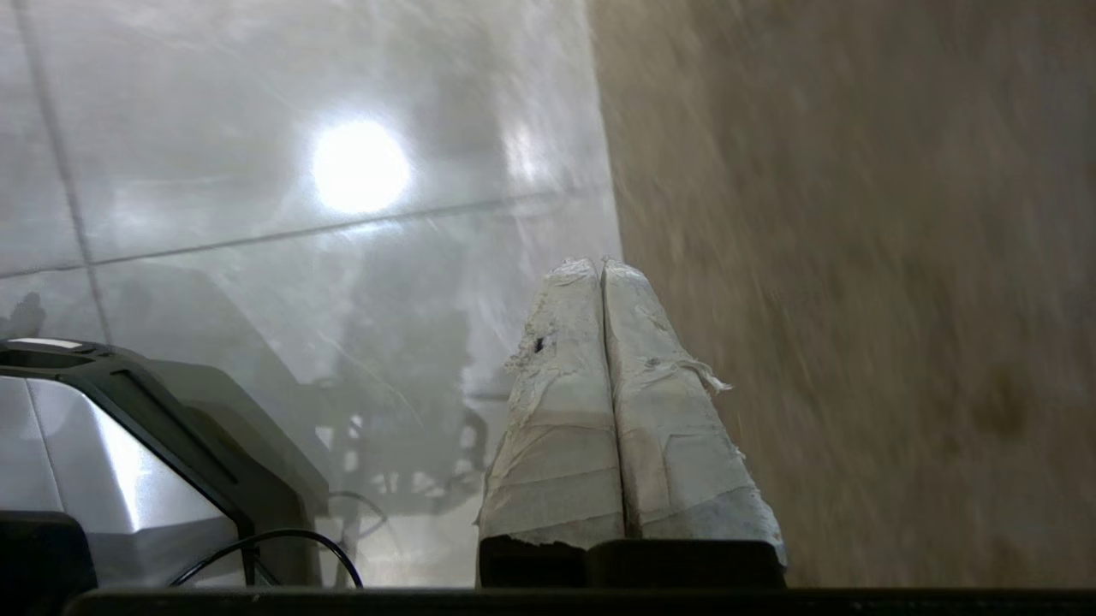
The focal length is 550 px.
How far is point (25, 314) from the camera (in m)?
0.543
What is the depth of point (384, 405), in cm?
63.4
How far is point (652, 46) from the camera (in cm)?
50.7
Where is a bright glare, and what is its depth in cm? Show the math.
Position in the image: (360, 163)
Edge pixels: (315, 181), (403, 154)
Apparent size = √((403 − 315)² + (181 − 154)²) = 92 px
Real size ≈ 9.8 cm
Depth = focal length × real size / apparent size = 550 × 9.8 / 92 = 58.6 cm
